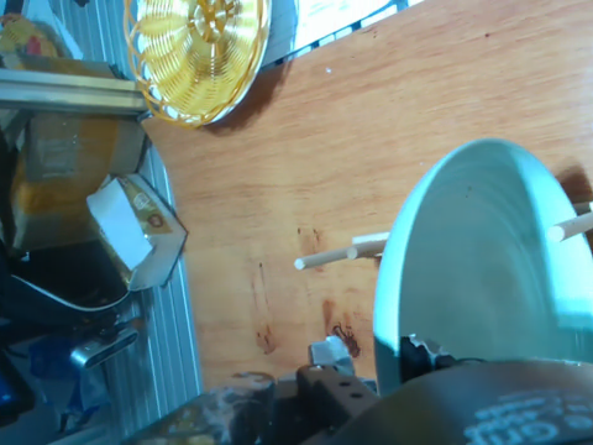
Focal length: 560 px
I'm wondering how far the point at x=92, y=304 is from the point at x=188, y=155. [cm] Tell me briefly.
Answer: Somewhere around 20.9cm.
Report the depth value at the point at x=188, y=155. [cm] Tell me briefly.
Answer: 63.5cm, roughly.
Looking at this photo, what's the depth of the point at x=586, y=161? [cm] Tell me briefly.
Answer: Its depth is about 37.2cm.
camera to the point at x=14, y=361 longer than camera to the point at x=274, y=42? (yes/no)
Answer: Yes.
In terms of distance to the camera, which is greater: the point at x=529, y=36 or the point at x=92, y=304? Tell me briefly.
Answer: The point at x=92, y=304 is deeper.
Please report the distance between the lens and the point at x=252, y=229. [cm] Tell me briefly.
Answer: Around 57.9cm.
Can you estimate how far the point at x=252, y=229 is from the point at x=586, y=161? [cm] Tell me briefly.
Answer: They're about 31.6cm apart.
